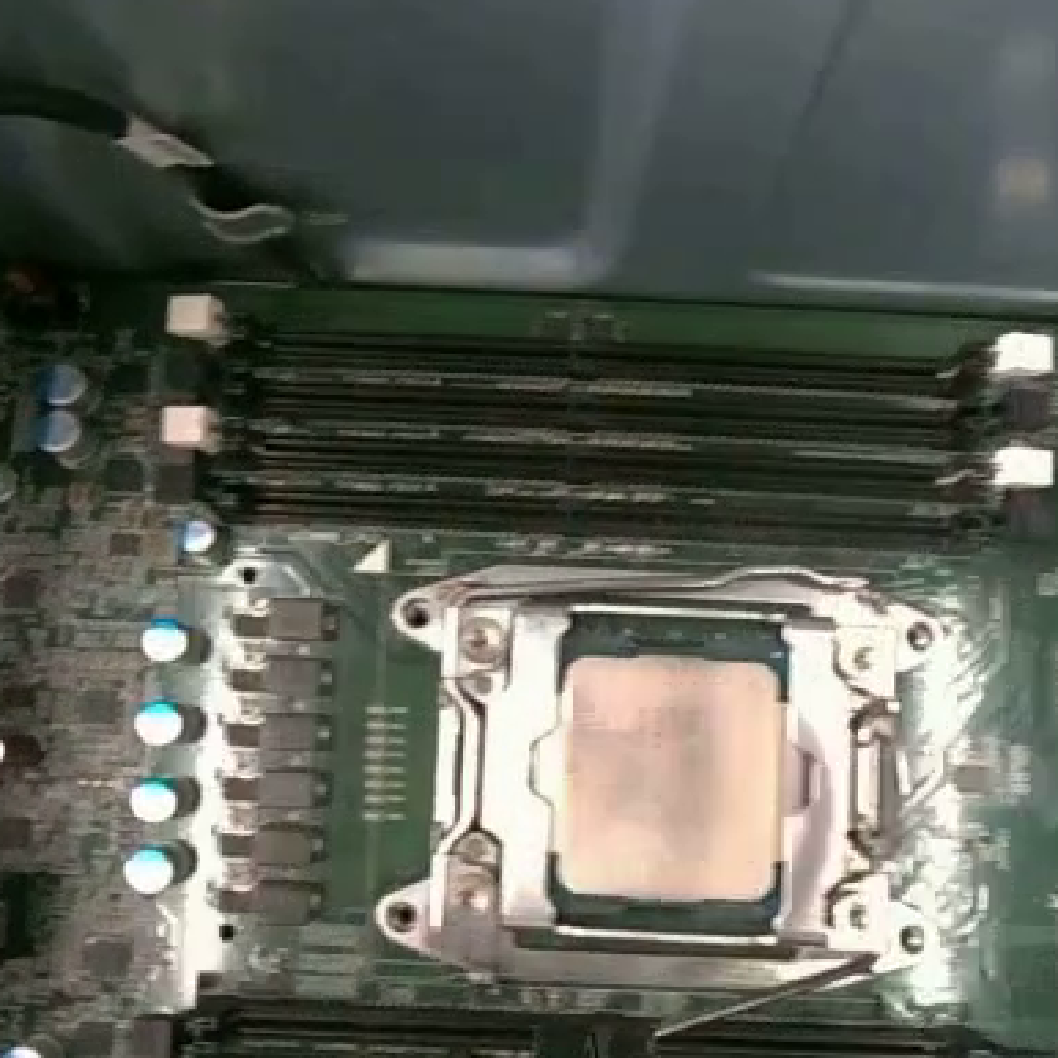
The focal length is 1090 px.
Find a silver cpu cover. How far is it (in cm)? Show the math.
Location: (667, 818)
Edges: (439, 767), (897, 784)
Size in the image = √((897 − 439)² + (784 − 767)²) = 458 px
Physical size ≈ 8.3 cm
Depth = focal length × physical size / size in the image = 1090 × 8.3 / 458 = 19.8 cm
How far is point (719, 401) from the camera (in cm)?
20.6
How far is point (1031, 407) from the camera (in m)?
0.191
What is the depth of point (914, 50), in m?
0.134
